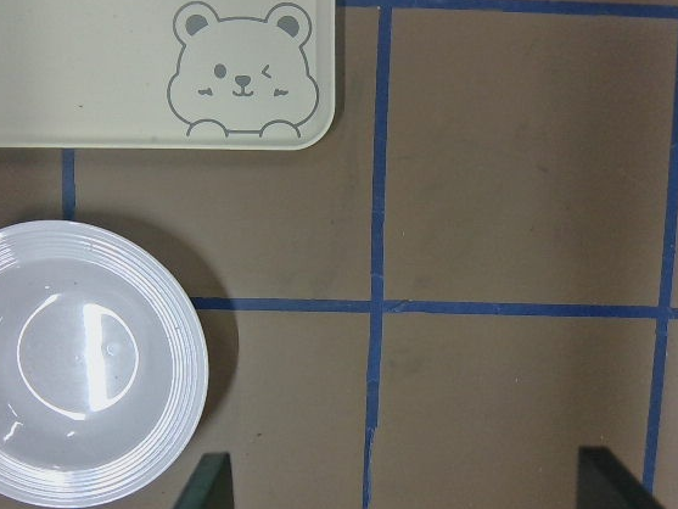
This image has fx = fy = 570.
How far does the tray seen at (90, 50) lie from the point of view of this shot? No need to be exact.
Answer: 44 cm
Quick one: depth of the round plate seen at (82, 361)? No need to be exact.
Answer: 46 cm
What's the z-distance of point (124, 442) from the camera? No need to be exact.
Answer: 46 cm
